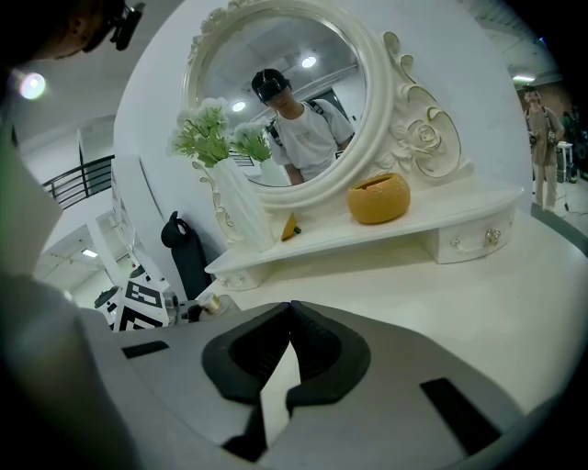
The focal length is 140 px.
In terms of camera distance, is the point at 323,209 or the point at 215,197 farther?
the point at 215,197

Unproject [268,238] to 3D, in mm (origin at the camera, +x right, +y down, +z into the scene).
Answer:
(-53, 12, 296)

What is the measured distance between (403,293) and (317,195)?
0.23 m

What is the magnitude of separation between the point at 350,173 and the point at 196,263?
75.3 cm

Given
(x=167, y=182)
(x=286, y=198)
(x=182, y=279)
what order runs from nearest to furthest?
(x=286, y=198)
(x=167, y=182)
(x=182, y=279)

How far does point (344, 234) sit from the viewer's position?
21.1 centimetres

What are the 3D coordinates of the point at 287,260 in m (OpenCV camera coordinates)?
(-0.018, 0.081, 0.397)

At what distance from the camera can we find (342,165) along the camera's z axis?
23.8cm

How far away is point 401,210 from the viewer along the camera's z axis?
0.544 ft

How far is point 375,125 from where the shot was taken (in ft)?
0.60

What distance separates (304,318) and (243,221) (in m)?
0.23

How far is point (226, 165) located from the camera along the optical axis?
24.3cm

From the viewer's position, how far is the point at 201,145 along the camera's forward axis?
22.8 cm

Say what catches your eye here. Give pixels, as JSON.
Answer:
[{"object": "oval mirror", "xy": [286, 102]}]

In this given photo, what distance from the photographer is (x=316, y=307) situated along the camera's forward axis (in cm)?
9.4

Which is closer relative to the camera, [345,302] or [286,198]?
[345,302]

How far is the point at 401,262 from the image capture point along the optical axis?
0.675 feet

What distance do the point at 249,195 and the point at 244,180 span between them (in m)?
0.03
